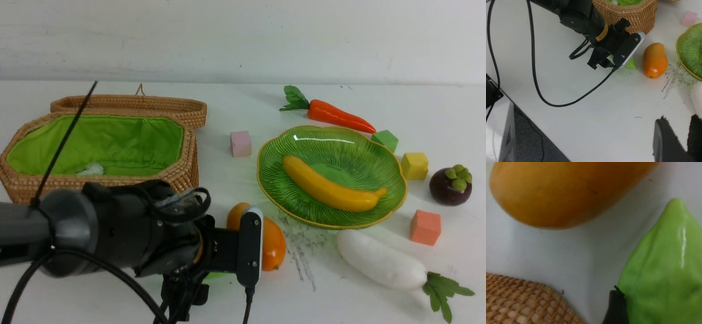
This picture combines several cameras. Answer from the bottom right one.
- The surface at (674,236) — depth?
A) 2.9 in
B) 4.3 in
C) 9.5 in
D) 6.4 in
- B
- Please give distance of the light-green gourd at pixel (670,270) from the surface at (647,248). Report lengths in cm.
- 1.6 cm.
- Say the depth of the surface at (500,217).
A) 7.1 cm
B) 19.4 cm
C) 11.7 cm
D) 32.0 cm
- B
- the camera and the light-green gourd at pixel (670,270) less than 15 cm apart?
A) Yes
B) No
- A
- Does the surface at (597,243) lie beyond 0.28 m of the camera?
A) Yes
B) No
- B
